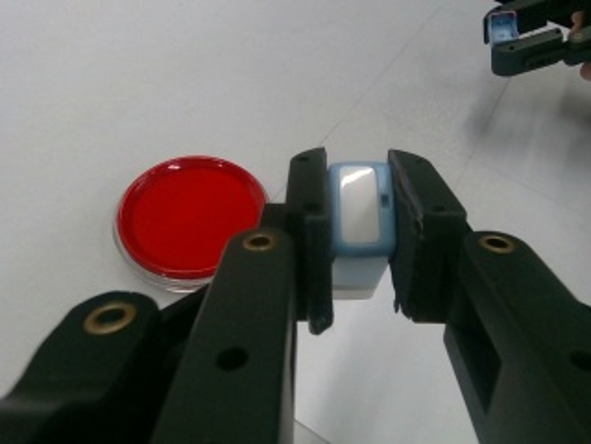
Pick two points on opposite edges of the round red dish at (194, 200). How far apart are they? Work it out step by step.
Physical size: about 7.3 cm
Edge pixels: (140, 266), (228, 163)
Size in the image = sqrt((228 - 140)^2 + (266 - 163)^2) = 135 px
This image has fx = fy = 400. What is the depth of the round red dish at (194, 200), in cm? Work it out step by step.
Depth = focal length * physical size / size in the image = 400 * 7.3 / 135 = 21.6 cm
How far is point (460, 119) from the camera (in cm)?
30.8
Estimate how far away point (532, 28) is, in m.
0.270
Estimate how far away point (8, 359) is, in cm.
16.8
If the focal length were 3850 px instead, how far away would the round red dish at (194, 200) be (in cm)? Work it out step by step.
Depth = focal length * physical size / size in the image = 3850 * 7.3 / 135 = 208.2 cm
